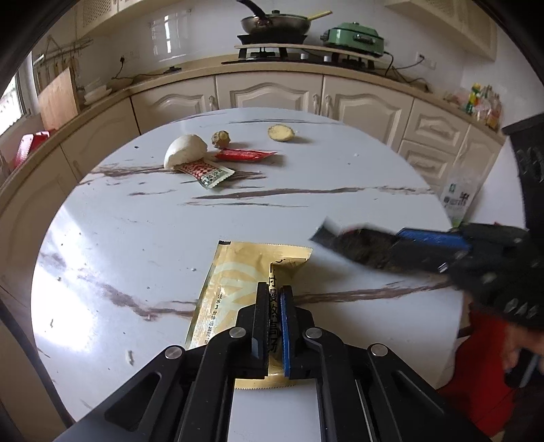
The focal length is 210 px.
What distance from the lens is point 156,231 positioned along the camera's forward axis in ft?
0.66

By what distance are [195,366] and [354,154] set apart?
0.33 m

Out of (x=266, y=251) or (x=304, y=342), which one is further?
(x=266, y=251)

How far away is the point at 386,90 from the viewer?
2.080 feet

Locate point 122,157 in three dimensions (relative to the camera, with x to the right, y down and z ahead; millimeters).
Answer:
(-287, -142, 316)

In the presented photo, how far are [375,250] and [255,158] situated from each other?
19.4cm

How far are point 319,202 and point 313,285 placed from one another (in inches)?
3.89

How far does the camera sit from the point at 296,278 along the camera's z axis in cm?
16.4

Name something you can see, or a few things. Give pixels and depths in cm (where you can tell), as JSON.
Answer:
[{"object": "round marble table", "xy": [136, 238], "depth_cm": 19.4}, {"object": "red sachet", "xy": [245, 155], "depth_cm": 27.1}, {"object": "red-and-white sachet", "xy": [207, 172], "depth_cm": 24.6}, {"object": "white bun", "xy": [185, 150], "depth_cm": 24.4}, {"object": "gold packet", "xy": [245, 282]}]

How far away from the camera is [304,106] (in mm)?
753

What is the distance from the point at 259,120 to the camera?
1.258 ft

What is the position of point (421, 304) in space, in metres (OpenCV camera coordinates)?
(0.130, 0.063, 0.142)

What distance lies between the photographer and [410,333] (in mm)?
128

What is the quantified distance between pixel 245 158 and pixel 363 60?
42.73 inches

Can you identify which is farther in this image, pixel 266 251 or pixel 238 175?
pixel 238 175

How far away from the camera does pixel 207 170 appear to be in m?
0.25

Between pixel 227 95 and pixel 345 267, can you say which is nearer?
pixel 345 267

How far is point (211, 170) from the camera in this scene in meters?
0.25
